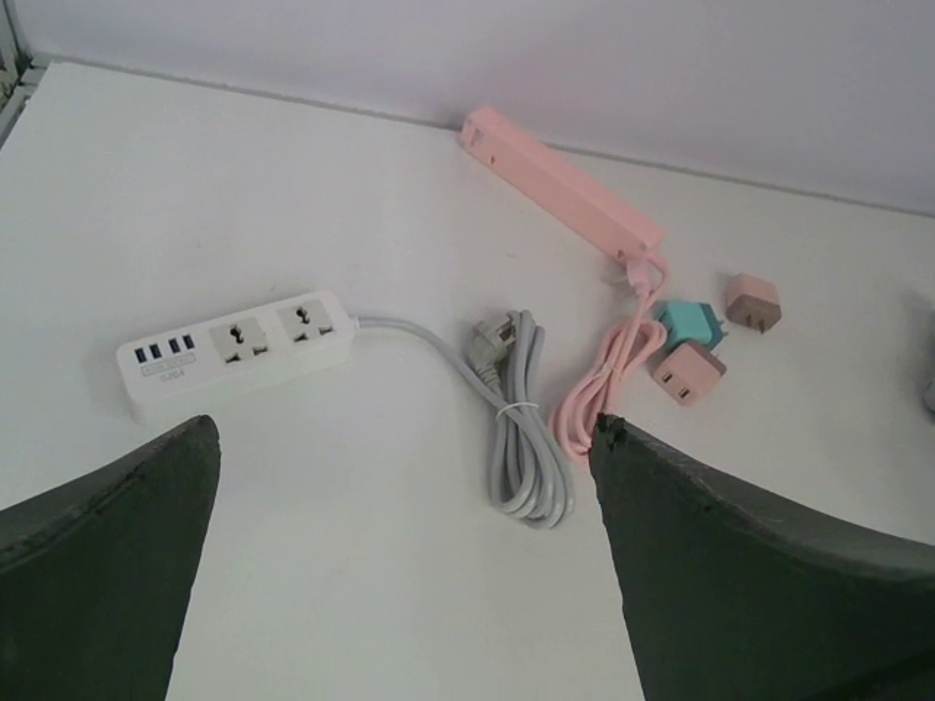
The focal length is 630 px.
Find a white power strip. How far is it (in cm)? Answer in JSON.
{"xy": [241, 348], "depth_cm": 42.6}
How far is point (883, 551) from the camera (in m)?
0.070
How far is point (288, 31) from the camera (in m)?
0.603
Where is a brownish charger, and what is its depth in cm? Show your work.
Position in the image: (753, 303)
Edges: (744, 326), (761, 279)
Size in the image = √((761 - 744)² + (326 - 279)²) = 50 px
Actual size ≈ 4.7 cm
Depth = focal length × actual size / size in the image = 630 × 4.7 / 50 = 59.2 cm
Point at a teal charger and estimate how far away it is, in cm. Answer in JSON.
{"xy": [691, 322], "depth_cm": 54.1}
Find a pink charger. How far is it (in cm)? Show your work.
Position in the image: (688, 371)
Edges: (669, 393), (707, 352)
Size in the image = √((707 - 669)² + (393 - 352)²) = 56 px
Actual size ≈ 4.6 cm
Depth = focal length × actual size / size in the image = 630 × 4.6 / 56 = 51.8 cm
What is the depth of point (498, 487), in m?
0.432
